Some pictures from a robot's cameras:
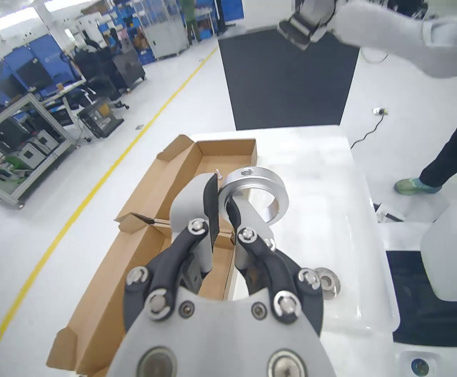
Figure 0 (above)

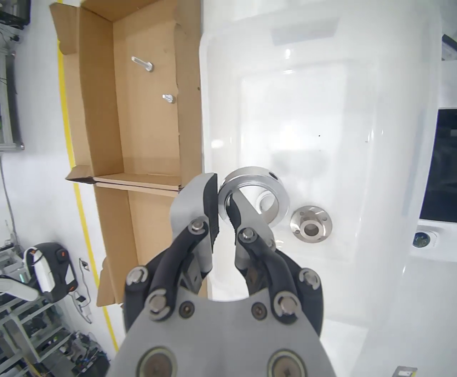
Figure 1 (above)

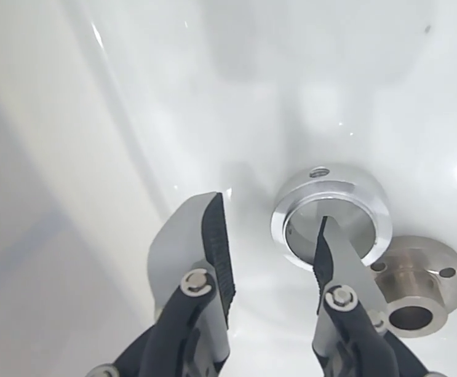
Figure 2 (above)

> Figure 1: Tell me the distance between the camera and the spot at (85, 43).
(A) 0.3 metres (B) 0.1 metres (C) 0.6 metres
A
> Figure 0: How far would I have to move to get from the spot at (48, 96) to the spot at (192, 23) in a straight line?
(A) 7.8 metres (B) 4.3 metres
B
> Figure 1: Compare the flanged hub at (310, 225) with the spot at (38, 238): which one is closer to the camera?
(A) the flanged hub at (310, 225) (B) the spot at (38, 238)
A
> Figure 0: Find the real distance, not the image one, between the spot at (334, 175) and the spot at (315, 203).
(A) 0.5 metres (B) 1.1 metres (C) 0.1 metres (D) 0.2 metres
C
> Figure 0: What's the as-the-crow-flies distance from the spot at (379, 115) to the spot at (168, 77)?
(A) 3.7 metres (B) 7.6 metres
A
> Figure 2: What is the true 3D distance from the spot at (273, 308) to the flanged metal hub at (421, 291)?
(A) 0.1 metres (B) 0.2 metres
A
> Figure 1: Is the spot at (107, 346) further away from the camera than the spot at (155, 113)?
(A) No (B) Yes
B
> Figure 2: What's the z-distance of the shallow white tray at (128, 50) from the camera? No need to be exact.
0.1 metres
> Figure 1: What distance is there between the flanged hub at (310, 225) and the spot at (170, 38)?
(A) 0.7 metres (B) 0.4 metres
B
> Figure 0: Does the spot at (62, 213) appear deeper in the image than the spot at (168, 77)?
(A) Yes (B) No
B
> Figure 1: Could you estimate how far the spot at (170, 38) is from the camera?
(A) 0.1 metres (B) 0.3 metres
B
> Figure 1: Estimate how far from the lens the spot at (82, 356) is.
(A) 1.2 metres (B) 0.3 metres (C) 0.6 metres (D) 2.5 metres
D
